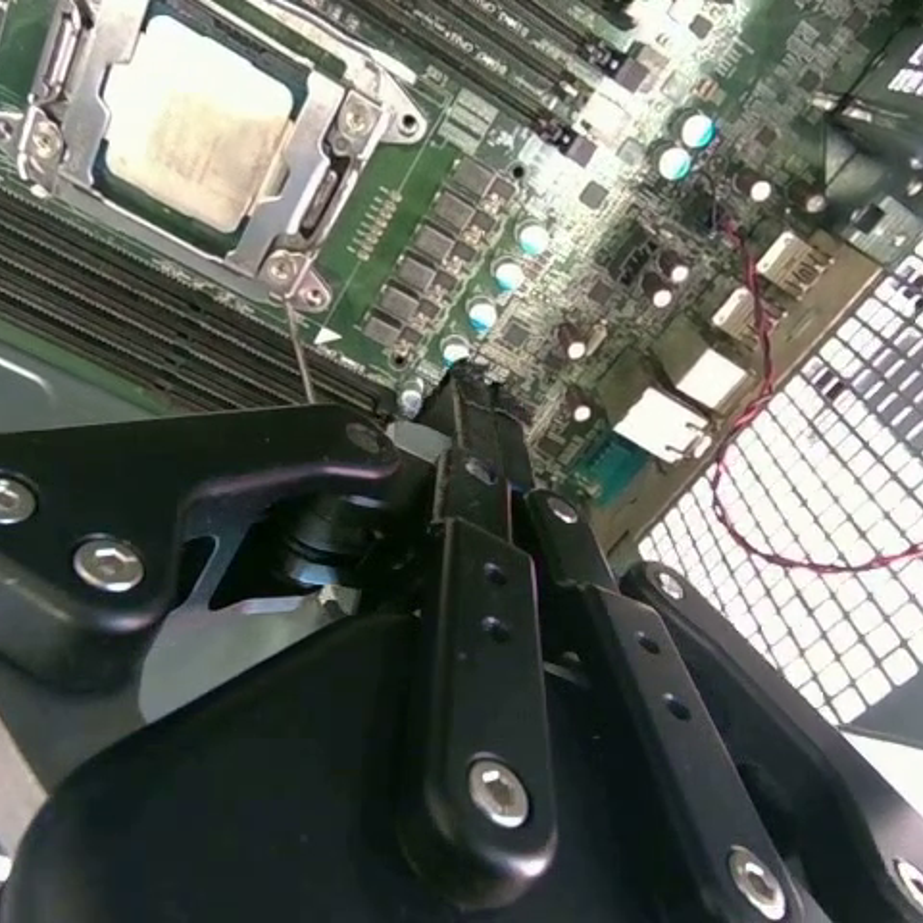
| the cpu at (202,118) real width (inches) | 1.7 |
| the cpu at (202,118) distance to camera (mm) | 194 |
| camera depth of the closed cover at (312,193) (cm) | 20.6 |
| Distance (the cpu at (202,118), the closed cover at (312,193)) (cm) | 3.3 |
